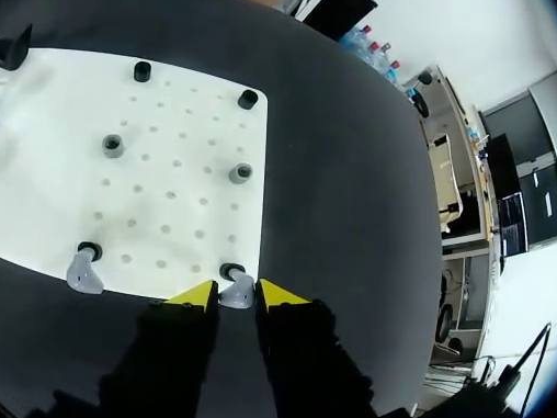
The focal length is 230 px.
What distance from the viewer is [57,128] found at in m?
0.086

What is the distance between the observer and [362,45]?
125.9 centimetres

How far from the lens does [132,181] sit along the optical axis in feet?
0.362

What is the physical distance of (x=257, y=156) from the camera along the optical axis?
15.8cm

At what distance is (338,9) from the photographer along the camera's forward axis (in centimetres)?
105.8

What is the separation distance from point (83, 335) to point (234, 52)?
0.823 ft

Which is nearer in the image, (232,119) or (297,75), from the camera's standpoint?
(232,119)

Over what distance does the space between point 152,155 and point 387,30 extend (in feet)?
7.176

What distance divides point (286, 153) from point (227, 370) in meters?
0.167

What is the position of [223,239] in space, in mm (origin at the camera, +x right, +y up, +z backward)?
(-33, -18, -134)

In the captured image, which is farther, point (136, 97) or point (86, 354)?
point (136, 97)

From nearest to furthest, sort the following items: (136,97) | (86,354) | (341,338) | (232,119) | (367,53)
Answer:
(86,354) → (136,97) → (232,119) → (341,338) → (367,53)

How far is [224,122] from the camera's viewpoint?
0.150 m

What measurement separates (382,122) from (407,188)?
0.324 feet

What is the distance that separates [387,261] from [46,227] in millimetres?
294

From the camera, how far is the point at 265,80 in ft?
0.618

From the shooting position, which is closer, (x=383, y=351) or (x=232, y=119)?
(x=232, y=119)

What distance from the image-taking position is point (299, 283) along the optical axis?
16.5cm

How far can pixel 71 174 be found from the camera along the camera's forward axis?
9.0 cm

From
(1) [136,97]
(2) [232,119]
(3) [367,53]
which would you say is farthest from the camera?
(3) [367,53]

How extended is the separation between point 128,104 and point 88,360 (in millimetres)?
164

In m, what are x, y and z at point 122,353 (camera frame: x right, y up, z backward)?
(-0.086, -0.087, -0.092)

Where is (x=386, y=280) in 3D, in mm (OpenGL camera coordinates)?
(120, -78, -227)
